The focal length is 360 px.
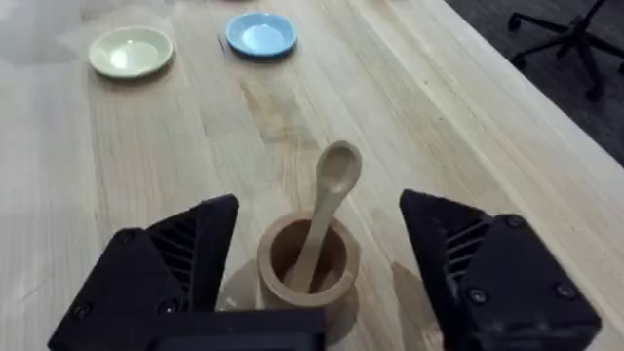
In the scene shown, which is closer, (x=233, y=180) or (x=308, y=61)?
(x=233, y=180)

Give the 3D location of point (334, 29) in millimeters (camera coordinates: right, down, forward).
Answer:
(23, -170, 431)

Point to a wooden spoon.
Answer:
(327, 200)

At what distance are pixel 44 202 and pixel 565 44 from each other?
7.562 ft

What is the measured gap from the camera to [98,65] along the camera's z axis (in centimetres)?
34.2

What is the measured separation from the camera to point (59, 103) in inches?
12.75

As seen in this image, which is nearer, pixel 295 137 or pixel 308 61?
pixel 295 137

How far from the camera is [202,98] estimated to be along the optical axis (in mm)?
344

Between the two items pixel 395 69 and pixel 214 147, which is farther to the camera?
pixel 395 69

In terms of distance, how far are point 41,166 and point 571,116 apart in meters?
2.01

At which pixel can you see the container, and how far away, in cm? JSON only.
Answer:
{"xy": [272, 245], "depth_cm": 21.2}

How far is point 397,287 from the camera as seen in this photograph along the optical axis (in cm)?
25.5

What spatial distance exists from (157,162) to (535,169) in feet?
1.12

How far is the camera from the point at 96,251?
0.820 feet

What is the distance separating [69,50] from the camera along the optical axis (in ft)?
1.20

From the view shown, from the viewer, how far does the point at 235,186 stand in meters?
0.29

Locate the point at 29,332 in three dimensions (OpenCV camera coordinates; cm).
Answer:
(-17.5, 9.9, 21.7)

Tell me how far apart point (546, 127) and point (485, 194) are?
0.13m

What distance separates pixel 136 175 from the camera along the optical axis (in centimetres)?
28.8
